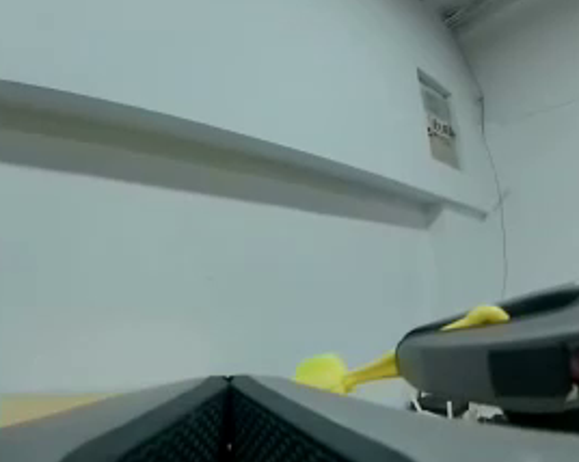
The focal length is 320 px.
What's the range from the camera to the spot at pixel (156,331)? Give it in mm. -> Its depth is about 838 millimeters.
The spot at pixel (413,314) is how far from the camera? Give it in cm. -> Depth: 169.1 centimeters.
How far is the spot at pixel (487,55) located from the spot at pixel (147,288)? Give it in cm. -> The distance is about 279.2 centimeters.
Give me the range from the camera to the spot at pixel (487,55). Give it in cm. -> About 221.6 centimeters from the camera.
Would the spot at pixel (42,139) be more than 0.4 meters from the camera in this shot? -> Yep
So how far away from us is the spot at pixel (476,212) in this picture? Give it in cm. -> Looks like 205.7 centimeters.
